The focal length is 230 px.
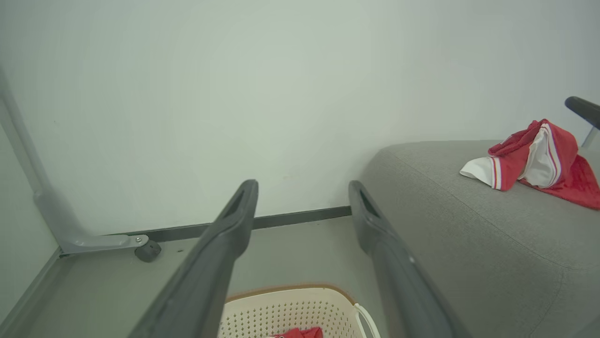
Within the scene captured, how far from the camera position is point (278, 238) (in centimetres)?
74.5

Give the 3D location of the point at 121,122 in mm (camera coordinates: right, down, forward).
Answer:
(-410, -130, 503)

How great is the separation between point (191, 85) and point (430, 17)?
644 mm

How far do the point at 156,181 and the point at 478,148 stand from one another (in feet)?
3.035

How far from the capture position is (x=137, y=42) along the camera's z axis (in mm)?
443

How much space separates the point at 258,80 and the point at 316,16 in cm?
19.9

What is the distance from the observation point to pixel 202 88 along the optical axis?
0.521m

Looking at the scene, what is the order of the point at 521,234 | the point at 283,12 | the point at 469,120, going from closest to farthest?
1. the point at 521,234
2. the point at 283,12
3. the point at 469,120

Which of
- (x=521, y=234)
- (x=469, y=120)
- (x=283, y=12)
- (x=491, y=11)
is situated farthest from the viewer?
(x=469, y=120)

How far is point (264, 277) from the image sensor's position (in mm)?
614

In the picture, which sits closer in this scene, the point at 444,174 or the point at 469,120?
the point at 444,174

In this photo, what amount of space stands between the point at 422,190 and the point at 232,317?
485 mm

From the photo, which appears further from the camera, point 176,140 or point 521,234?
point 176,140

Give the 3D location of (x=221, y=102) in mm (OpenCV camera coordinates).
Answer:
(-192, -188, 547)

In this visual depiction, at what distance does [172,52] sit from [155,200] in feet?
1.250

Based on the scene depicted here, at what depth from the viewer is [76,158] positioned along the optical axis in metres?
0.508

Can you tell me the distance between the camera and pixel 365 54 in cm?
59.2

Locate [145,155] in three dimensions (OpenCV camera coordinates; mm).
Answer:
(-385, -60, 553)

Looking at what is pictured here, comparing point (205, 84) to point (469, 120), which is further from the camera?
point (469, 120)

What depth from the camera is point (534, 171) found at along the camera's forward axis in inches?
17.43

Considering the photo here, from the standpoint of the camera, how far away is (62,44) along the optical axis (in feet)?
1.331

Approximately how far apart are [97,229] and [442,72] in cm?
110.8

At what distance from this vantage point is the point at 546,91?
858 millimetres
